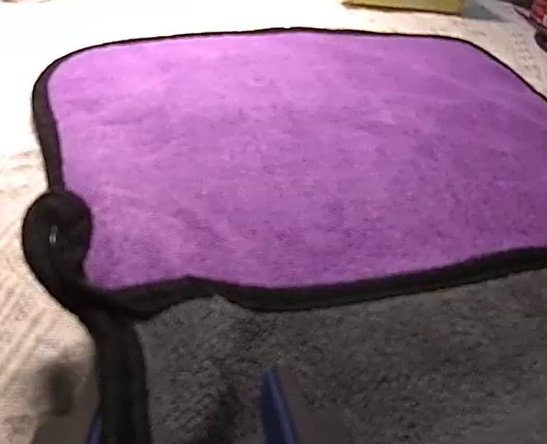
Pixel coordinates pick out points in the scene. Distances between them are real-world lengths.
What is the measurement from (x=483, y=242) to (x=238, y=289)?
0.100 metres

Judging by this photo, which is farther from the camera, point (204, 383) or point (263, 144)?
point (263, 144)

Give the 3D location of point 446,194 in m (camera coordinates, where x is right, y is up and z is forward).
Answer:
(0.072, 0.012, 0.202)

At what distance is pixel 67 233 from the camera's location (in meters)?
0.148

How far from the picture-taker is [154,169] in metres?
0.187

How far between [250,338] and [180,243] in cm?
4.5

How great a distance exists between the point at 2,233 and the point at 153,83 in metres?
0.111

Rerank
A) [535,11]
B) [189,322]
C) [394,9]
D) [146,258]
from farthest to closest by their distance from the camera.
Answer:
1. [535,11]
2. [394,9]
3. [146,258]
4. [189,322]

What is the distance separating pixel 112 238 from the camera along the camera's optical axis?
0.159 metres

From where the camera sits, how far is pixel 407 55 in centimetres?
29.9

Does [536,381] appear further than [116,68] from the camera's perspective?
No

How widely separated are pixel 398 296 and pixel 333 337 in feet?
0.096

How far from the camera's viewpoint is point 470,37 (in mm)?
358

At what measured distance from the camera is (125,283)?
147 mm

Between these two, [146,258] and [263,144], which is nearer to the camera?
[146,258]

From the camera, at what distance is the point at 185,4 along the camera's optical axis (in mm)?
329

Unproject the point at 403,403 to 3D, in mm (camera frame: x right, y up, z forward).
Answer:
(36, -48, 127)

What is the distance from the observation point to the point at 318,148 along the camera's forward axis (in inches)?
8.29

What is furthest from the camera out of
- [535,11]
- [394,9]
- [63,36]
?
[535,11]

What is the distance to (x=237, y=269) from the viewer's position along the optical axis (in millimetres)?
157

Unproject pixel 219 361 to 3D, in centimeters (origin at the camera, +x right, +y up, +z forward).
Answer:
(-1.3, -3.4, 12.1)

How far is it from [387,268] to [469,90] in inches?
6.48

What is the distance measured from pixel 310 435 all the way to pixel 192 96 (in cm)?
17.8
